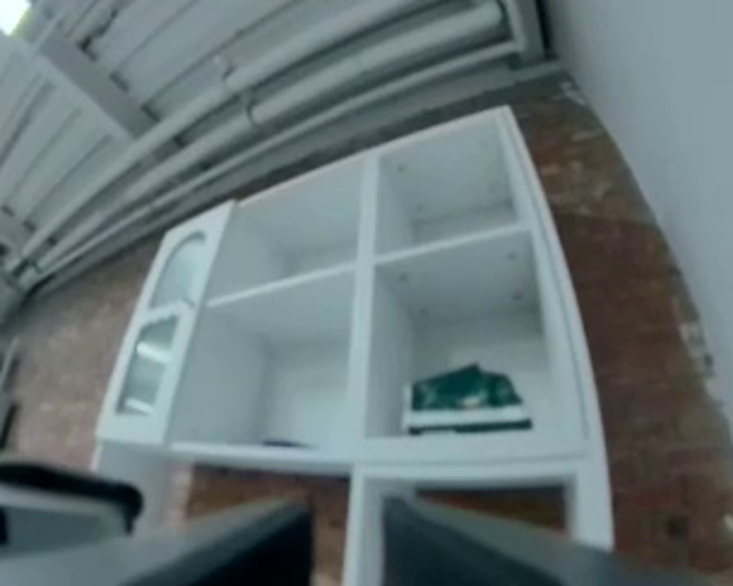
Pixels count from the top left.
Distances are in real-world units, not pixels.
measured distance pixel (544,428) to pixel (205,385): 67.5cm
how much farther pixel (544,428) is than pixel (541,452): 21.4cm
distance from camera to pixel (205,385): 71.6cm
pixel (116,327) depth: 158.1cm
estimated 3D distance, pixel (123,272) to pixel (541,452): 224.6cm
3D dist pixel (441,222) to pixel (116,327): 163.1cm
